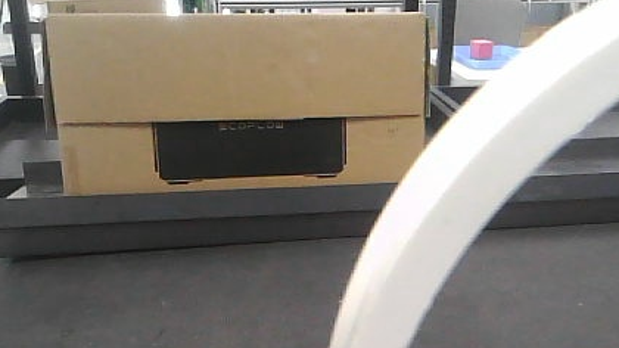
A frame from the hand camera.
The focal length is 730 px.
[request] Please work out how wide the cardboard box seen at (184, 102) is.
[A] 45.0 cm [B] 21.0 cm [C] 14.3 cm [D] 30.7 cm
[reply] [B] 21.0 cm
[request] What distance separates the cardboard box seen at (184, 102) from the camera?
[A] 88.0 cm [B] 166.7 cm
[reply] [A] 88.0 cm
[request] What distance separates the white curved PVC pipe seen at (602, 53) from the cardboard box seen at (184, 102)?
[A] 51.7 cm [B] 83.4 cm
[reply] [B] 83.4 cm
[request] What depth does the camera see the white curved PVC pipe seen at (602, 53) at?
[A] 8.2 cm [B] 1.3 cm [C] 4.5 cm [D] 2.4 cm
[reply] [A] 8.2 cm
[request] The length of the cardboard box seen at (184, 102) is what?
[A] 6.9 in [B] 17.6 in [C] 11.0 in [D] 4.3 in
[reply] [B] 17.6 in
